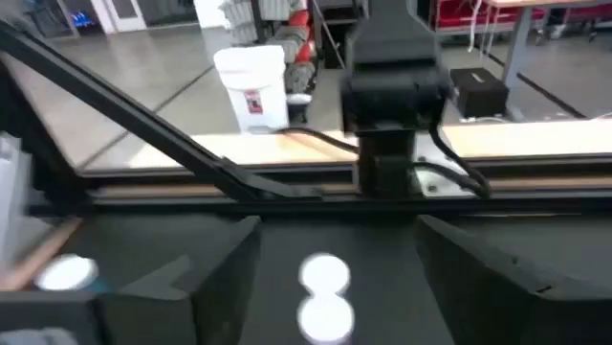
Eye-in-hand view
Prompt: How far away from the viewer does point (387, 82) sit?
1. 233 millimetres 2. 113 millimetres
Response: 1

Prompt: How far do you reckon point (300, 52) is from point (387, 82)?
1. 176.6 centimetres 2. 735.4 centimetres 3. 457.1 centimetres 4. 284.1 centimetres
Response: 4

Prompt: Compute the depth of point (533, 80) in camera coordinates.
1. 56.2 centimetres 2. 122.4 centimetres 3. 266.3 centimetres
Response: 3

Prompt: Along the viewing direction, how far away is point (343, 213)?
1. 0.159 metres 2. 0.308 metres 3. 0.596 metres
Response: 2

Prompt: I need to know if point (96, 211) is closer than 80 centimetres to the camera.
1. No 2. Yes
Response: 2

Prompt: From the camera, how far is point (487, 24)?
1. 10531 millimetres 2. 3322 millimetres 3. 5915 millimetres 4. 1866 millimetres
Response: 2

